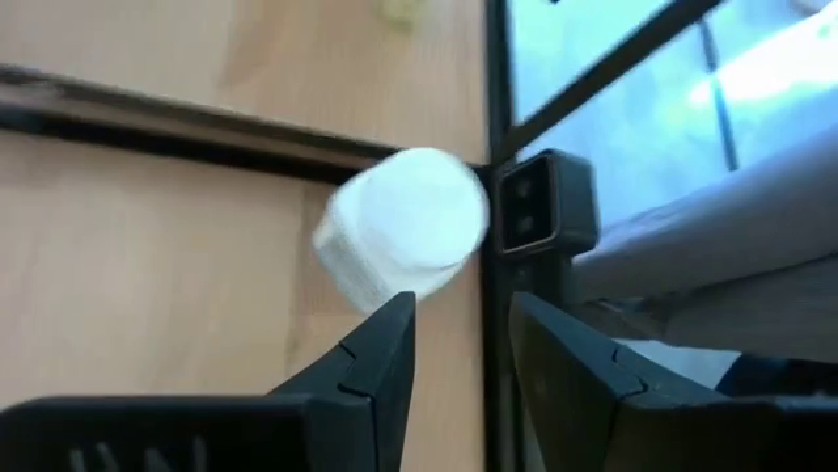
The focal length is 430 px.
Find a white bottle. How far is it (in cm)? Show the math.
Position in the image: (400, 231)
Endpoints: (368, 169), (440, 285)
Span in pixels = sqrt((440 - 368)^2 + (285 - 169)^2) = 137 px
Actual span ≈ 4.6 cm
Distance from the camera = focal length * actual span / span in pixels = 430 * 4.6 / 137 = 14.4 cm
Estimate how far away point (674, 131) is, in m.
1.56
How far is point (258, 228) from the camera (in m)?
0.20
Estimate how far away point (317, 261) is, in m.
0.20
